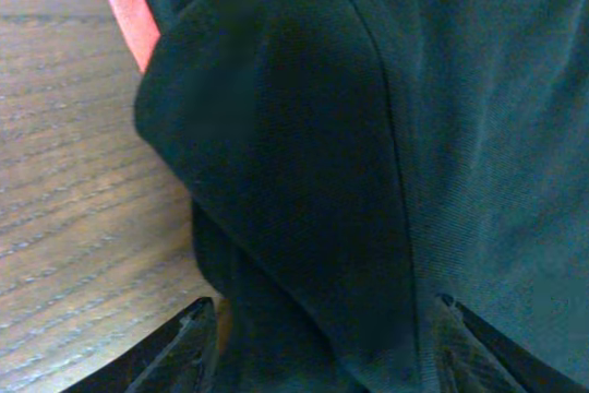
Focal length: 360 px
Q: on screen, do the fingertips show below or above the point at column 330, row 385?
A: In the image, the fingertips are above the point at column 330, row 385.
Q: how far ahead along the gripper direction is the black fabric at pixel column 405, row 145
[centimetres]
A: 3.3 centimetres ahead.
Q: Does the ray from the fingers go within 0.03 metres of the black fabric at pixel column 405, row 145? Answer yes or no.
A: No
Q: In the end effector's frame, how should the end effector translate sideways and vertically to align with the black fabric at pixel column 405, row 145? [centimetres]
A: It's 2.6 centimetres to the right and 4.0 centimetres up in the gripper's frame.
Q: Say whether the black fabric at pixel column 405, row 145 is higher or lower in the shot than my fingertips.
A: The black fabric at pixel column 405, row 145 is higher in the shot.
